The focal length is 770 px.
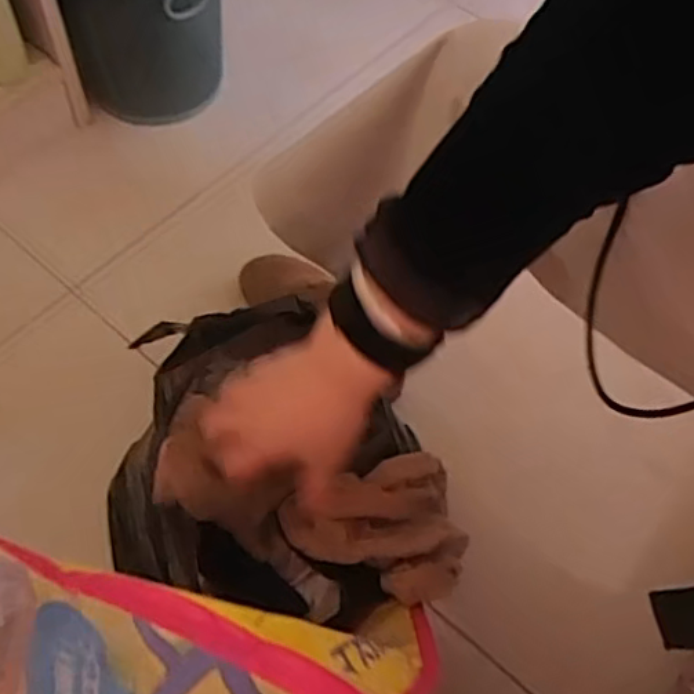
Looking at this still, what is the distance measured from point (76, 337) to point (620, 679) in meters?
0.73

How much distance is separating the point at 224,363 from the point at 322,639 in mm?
422

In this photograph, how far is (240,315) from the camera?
27.32 inches

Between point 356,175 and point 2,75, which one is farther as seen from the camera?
point 2,75

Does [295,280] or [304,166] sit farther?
[295,280]

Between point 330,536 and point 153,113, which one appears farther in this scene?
point 153,113

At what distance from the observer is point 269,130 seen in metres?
1.30

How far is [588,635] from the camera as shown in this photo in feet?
2.86

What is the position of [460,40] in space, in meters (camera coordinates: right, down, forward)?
(0.084, -0.227, 0.542)

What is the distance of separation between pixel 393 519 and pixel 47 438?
1.779ft

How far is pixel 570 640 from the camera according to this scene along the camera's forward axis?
87.1 centimetres

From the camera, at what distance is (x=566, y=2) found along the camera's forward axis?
32.4 centimetres

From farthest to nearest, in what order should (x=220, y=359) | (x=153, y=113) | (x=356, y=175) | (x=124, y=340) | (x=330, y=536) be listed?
1. (x=153, y=113)
2. (x=124, y=340)
3. (x=220, y=359)
4. (x=356, y=175)
5. (x=330, y=536)

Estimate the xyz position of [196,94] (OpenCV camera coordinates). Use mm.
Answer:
(-215, -362, 1061)

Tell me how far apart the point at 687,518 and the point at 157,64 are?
0.85m

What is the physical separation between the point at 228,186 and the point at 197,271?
0.419 feet

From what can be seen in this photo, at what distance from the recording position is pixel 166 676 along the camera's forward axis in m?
0.38

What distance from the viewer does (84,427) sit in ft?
3.21

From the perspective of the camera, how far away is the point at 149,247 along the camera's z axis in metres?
0.98

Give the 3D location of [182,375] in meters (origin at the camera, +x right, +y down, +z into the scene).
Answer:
(-0.146, 0.023, 0.695)

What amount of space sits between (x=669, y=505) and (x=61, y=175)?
869mm

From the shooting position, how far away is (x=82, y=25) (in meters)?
0.90

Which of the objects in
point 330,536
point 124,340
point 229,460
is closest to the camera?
point 229,460
